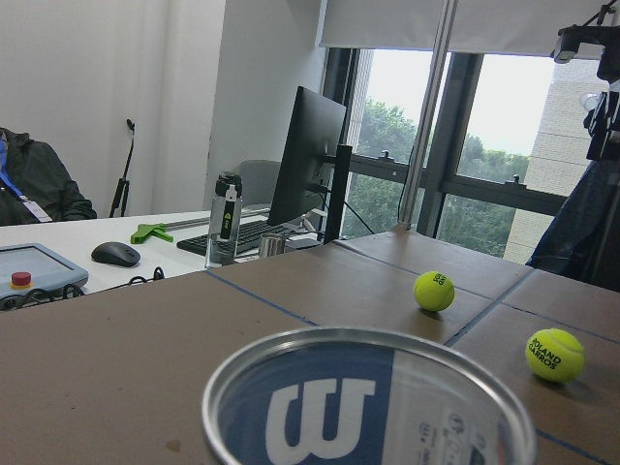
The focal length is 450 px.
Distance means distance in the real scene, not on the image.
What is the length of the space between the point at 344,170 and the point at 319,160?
0.246 ft

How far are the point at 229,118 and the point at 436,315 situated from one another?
6.408 ft

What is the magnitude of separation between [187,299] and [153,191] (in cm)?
219.1

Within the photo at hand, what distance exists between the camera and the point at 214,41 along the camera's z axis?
2272 millimetres

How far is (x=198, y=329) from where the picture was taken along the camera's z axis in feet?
1.881

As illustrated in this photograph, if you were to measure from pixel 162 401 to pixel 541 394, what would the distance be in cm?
44.5

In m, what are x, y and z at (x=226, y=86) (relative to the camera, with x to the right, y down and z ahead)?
(-0.442, -0.779, 2.363)

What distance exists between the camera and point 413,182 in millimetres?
1355

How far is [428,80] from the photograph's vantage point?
1.294 meters

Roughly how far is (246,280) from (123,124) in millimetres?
2338

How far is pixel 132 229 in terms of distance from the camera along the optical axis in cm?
131.4

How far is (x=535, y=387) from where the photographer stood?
57.2cm

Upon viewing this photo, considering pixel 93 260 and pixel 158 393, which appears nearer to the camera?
pixel 158 393

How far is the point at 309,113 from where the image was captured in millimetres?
1071

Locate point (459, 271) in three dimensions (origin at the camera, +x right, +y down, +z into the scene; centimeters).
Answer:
(35.0, 8.6, 105.9)

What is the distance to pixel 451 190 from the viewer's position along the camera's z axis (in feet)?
9.400

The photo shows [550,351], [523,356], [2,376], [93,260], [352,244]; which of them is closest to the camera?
[2,376]

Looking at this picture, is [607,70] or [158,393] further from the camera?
[607,70]

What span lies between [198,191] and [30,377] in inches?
82.90

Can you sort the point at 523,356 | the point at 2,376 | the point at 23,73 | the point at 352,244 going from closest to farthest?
the point at 2,376
the point at 523,356
the point at 352,244
the point at 23,73

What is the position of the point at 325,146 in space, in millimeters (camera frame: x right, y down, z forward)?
(41, -251, 1279)

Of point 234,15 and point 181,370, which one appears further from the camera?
point 234,15

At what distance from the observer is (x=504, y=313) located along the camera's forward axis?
0.824 metres
